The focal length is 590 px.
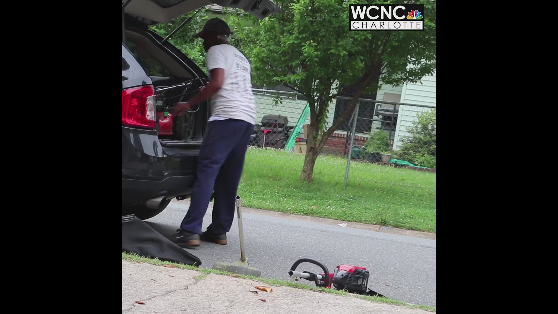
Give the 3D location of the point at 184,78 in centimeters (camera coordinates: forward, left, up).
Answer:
(543, 87, 72)

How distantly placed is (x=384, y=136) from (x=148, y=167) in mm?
7829

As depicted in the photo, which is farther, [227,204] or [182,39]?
[182,39]

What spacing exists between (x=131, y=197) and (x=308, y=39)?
17.4 ft

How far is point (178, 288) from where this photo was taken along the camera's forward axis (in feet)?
11.3

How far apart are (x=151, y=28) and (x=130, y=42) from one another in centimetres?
369

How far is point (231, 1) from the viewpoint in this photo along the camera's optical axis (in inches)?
182

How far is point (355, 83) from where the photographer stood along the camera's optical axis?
957 cm

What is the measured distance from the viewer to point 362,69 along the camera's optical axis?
9.17m

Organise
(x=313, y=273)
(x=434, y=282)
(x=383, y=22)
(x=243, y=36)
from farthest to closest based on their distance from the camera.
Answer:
(x=243, y=36)
(x=383, y=22)
(x=434, y=282)
(x=313, y=273)

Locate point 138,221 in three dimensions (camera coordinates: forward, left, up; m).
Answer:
(4.21, 1.00, -0.46)

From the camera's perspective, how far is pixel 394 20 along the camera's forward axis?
793 centimetres

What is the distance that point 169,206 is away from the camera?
7.48 metres

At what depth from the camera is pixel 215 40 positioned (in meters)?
4.98

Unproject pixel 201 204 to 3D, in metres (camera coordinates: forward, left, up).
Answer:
(4.82, 0.63, -0.38)

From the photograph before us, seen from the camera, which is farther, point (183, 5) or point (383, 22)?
point (383, 22)

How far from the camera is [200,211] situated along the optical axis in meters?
4.85

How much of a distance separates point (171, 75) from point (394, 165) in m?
6.45

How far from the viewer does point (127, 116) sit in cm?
401

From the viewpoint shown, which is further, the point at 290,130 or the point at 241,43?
the point at 290,130

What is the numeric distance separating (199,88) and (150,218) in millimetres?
1728

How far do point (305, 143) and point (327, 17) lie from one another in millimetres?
6491

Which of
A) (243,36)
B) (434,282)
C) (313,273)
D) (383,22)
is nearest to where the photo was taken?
(313,273)
